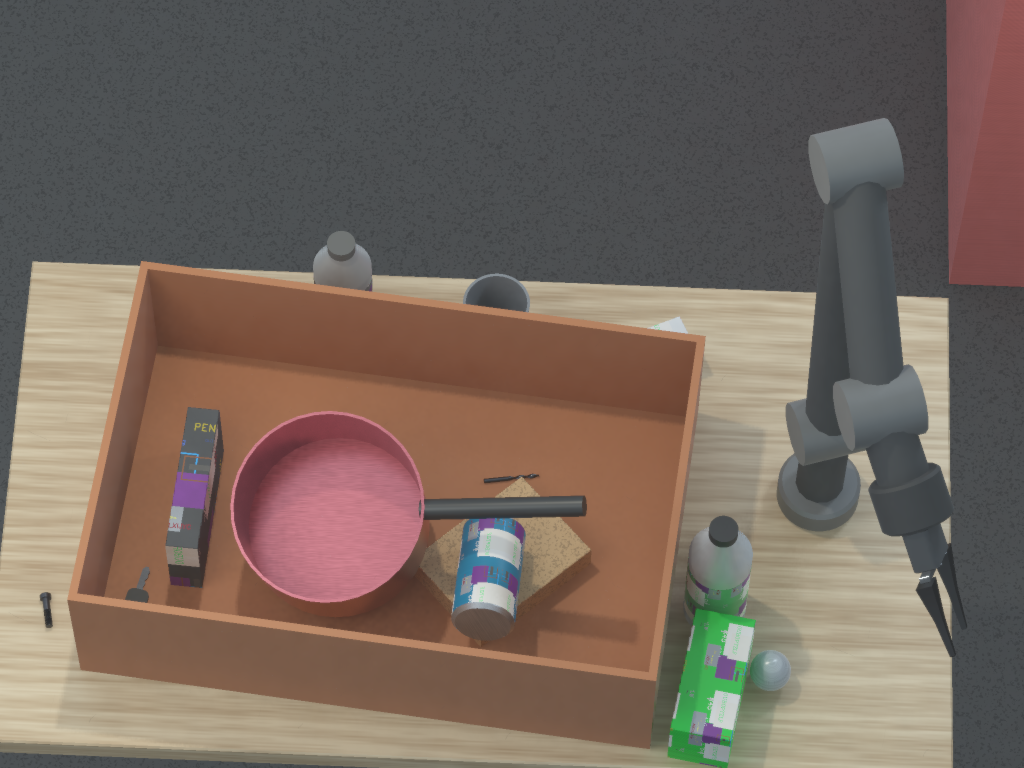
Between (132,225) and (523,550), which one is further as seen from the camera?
(132,225)

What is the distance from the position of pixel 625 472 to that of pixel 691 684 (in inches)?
11.66

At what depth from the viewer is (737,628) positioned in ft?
14.390

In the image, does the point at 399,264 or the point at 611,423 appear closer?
the point at 611,423

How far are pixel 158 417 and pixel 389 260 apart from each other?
1.093m

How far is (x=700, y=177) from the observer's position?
5.696 m

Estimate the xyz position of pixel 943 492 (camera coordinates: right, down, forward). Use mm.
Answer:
(407, 102, 4002)

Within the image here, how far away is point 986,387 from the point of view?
554.7 centimetres

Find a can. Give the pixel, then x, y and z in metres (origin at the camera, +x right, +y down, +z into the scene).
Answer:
[488, 578], at (-0.024, 0.200, 4.364)

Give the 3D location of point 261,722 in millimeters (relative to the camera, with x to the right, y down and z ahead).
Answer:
(-260, 352, 4411)

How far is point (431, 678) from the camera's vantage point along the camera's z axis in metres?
4.326

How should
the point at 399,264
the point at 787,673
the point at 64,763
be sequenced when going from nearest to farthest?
the point at 787,673, the point at 64,763, the point at 399,264

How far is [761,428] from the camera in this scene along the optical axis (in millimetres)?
4581

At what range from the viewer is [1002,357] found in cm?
556.8

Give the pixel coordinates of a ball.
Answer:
(770, 670)

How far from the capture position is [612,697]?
14.113 feet

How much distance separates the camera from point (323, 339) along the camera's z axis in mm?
4552

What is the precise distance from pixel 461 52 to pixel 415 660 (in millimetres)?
1663

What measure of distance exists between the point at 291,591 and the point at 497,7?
5.134 feet
